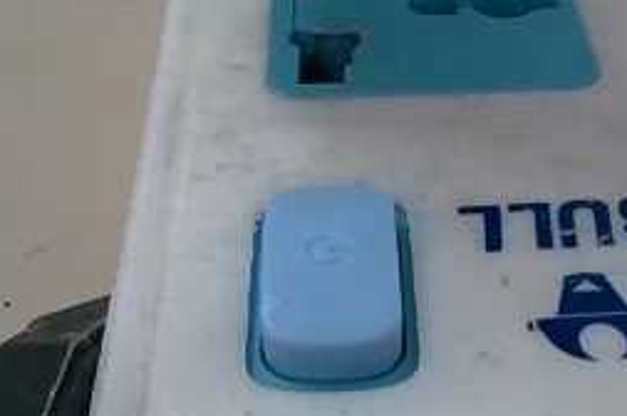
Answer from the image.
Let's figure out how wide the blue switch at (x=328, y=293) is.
about 1.1 cm
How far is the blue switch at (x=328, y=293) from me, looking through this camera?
about 7.1 cm
